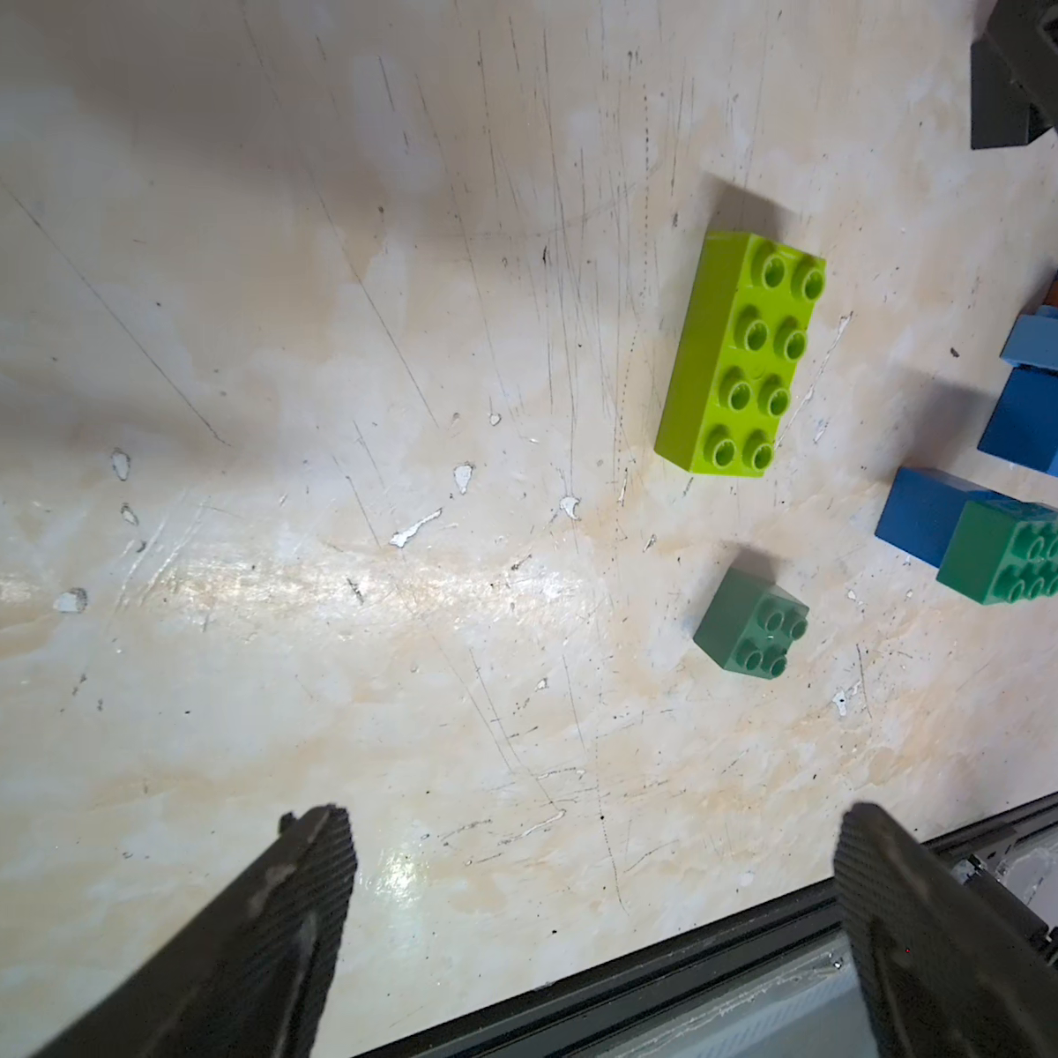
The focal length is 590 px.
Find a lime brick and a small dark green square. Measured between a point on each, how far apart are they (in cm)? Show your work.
Lime brick: at (741, 358), depth ≈ 17.0 cm
Small dark green square: at (750, 622), depth ≈ 21.7 cm
Offset in the image plane ≈ 8.1 cm
Depth offset = 21.7 - 17.0 = 4.7 cm
Straight-line distance = √(offset in the image plane² + depth offset²) = √(8.1² + 4.7²) = 9.4 cm
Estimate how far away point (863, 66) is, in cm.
17.8
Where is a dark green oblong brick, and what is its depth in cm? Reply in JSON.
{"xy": [1017, 549], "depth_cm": 21.0}
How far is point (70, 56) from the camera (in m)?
0.10
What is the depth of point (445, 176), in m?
0.13
